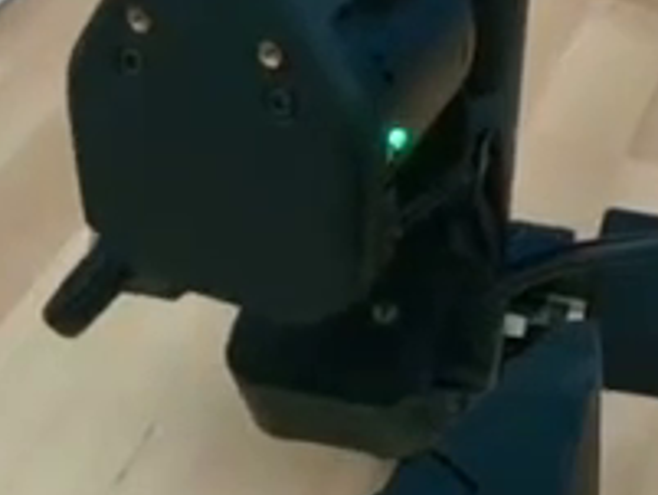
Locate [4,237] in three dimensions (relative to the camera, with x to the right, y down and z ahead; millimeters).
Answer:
(-123, -5, 454)

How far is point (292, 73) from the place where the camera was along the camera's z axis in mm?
183

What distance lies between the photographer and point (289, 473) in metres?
0.380

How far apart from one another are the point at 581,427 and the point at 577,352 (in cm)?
1.7

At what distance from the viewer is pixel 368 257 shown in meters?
0.198

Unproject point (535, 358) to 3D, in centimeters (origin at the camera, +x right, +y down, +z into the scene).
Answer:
(1.9, 1.0, 9.7)

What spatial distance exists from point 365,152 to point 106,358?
9.94 inches

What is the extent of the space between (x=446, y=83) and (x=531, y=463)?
146mm

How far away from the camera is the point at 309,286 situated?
8.01 inches

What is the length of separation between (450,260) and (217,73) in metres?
0.088

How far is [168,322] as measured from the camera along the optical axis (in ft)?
1.389

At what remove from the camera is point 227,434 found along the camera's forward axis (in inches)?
15.45

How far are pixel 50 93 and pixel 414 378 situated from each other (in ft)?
1.003

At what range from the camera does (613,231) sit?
31.3 cm

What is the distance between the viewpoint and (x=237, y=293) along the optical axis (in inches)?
8.39

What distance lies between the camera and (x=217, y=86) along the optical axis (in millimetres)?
190

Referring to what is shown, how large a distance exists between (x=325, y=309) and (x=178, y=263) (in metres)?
0.031

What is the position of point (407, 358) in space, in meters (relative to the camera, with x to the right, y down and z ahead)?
(0.019, 0.026, 0.250)
